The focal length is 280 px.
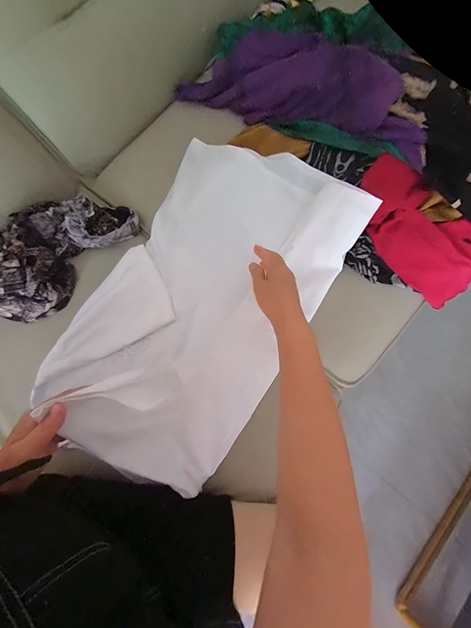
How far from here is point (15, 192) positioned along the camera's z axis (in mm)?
531

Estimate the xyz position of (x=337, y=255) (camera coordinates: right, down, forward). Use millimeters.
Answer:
(177, -102, 486)

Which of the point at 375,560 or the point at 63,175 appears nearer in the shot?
the point at 63,175

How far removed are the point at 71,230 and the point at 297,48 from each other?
0.540 m

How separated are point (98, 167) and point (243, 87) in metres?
0.347

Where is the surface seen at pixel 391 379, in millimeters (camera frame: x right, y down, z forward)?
(455, 192, 819)

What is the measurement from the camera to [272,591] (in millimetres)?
200

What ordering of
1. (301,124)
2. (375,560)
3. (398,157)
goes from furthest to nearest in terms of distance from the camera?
(375,560) → (301,124) → (398,157)

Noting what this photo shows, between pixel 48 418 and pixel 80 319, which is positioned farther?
pixel 80 319

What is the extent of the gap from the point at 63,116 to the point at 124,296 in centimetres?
36.3

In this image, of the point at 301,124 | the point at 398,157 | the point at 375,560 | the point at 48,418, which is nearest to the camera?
the point at 48,418

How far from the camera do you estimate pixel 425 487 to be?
80.1cm

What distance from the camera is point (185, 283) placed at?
0.511 m

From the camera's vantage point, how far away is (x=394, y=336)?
1.682ft

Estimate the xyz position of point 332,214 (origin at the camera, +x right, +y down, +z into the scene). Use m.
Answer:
(0.164, -0.169, 0.475)

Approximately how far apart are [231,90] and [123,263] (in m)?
0.421

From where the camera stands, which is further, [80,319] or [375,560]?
[375,560]

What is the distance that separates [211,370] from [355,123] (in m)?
0.486

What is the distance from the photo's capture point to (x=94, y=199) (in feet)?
2.068

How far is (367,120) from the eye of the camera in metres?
0.476

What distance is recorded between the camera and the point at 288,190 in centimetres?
50.7

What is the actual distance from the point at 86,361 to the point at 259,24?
756mm

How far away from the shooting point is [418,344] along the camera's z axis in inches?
32.29
